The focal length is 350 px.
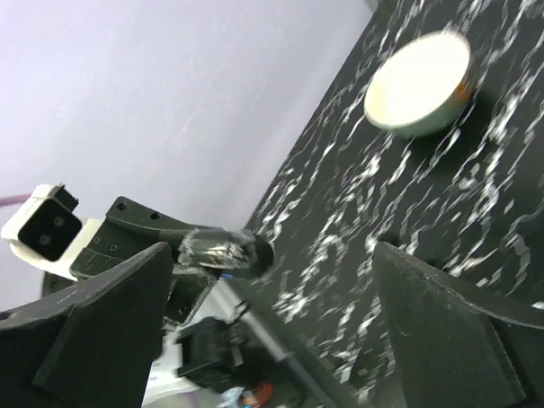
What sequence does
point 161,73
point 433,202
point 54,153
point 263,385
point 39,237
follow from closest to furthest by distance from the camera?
point 39,237
point 433,202
point 263,385
point 54,153
point 161,73

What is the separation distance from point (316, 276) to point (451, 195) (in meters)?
0.236

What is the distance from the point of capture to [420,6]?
674 mm

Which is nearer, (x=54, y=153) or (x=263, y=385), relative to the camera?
(x=263, y=385)

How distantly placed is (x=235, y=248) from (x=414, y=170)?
1.292 feet

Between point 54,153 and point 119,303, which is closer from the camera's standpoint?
point 119,303

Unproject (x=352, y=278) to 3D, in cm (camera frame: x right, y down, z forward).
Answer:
(11.8, 10.9, 51.8)

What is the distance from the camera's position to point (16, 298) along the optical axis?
0.649 m

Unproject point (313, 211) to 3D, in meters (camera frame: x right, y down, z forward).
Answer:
(0.075, 0.014, 0.639)

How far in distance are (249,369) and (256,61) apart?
0.577 m

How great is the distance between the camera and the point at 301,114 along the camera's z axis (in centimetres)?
79.9

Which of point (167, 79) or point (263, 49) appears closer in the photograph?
point (167, 79)

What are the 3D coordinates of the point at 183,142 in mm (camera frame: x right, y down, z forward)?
(-176, -123, 705)

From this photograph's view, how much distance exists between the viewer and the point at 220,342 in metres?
0.476

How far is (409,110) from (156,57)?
446 mm

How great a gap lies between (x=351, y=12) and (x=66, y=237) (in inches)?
30.43

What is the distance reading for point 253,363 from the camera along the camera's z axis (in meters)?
0.522

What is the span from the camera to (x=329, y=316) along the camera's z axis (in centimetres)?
51.6

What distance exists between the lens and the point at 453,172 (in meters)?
0.473

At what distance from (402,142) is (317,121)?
236mm

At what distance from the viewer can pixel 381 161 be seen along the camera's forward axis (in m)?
0.574

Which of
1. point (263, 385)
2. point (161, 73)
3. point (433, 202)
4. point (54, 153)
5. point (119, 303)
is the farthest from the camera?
point (161, 73)

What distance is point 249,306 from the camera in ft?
2.135
